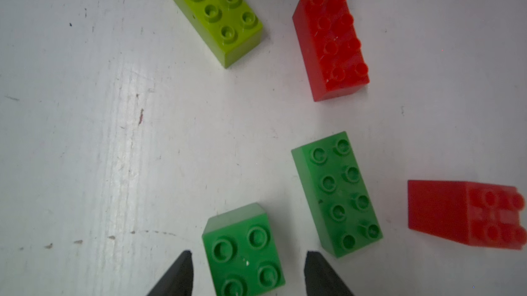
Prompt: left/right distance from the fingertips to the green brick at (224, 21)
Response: 0.6 inches to the left

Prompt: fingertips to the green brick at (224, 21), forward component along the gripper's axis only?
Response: about 3.5 inches

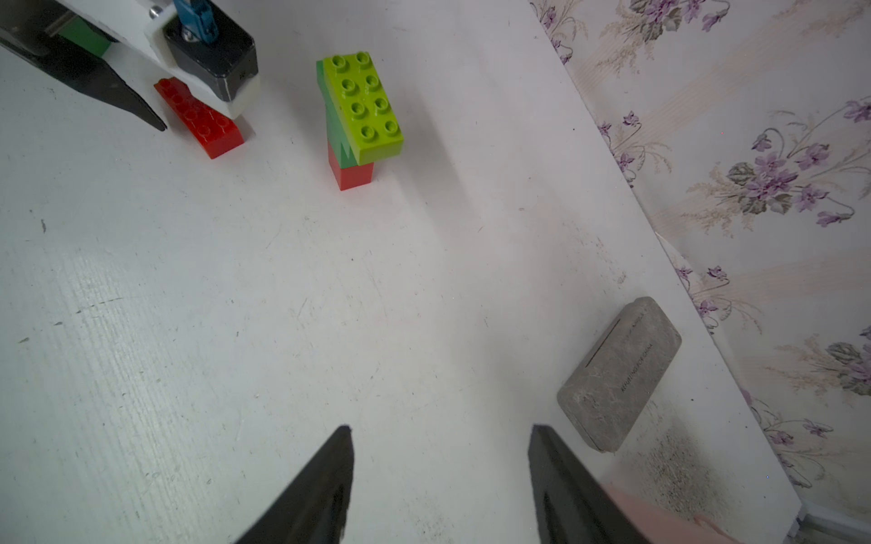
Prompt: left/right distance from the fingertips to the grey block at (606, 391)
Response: 6.5 inches to the right

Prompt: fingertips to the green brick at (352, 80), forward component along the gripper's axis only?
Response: about 6.7 inches

